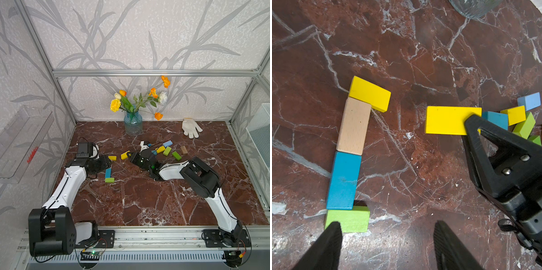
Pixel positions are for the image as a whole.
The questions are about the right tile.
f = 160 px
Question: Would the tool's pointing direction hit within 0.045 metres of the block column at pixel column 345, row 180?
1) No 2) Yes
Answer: 1

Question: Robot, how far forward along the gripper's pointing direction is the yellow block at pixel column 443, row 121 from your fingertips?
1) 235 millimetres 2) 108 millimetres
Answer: 2

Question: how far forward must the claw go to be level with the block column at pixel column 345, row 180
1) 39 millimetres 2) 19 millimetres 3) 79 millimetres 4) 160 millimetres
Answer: 3

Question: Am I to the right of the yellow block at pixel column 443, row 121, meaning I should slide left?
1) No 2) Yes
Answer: 1

